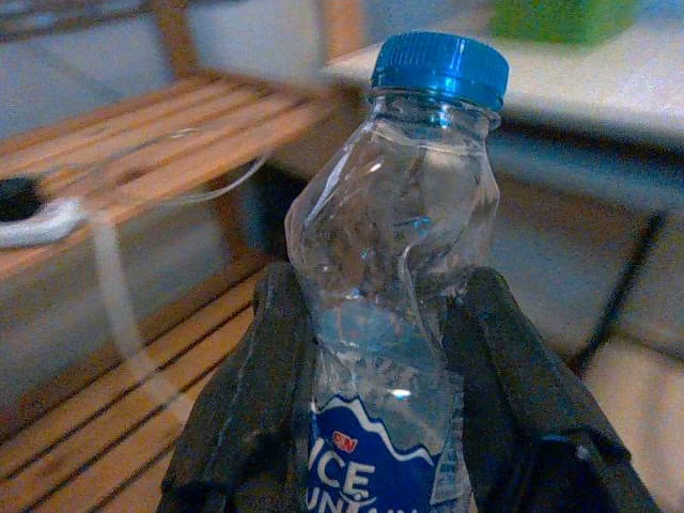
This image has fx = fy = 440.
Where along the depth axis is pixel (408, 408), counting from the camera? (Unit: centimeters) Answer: About 7.8 centimeters from the camera.
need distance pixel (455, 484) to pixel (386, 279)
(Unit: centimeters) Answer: Somewhere around 4.1 centimeters.
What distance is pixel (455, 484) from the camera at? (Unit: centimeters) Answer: It's about 8.1 centimeters away.
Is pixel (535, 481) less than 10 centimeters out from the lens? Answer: Yep.
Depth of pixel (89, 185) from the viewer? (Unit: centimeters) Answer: It's 51.9 centimeters away.
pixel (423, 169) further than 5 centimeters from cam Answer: Yep.
